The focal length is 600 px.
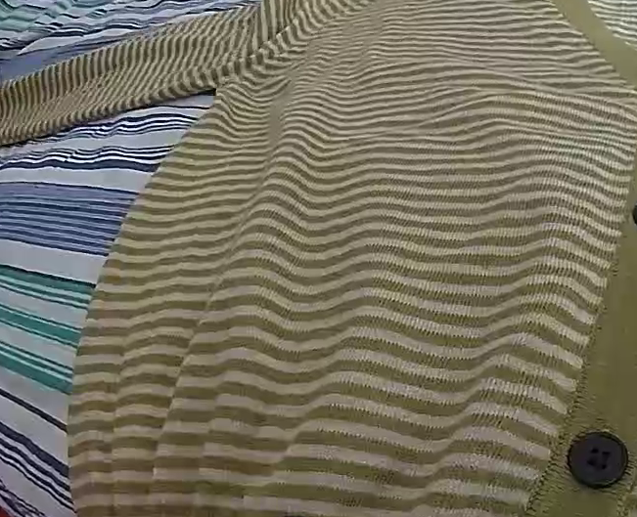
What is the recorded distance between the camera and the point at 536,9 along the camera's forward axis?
12.68 inches

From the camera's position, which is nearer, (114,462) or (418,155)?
(114,462)

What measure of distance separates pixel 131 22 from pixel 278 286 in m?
0.459

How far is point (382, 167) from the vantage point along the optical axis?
23.6 cm

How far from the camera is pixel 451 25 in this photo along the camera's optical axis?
329mm

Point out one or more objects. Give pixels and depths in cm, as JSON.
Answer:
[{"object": "sleeve", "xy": [89, 89], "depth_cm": 44.4}]

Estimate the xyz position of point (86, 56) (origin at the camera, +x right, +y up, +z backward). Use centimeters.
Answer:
(-21.2, 18.1, -48.6)

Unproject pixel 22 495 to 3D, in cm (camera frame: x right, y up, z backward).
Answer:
(-14.4, -9.8, -24.1)

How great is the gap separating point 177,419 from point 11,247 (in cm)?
20.1

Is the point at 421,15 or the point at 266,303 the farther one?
the point at 421,15

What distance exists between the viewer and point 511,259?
180 mm

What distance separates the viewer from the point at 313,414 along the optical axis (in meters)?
0.168

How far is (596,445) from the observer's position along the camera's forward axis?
0.133 metres

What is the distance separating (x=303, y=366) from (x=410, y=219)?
6.5 cm

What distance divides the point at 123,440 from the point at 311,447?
3.06 inches

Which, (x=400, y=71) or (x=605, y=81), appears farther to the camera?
(x=400, y=71)

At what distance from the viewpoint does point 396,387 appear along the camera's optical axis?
16.4cm

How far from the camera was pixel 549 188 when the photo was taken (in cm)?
19.6
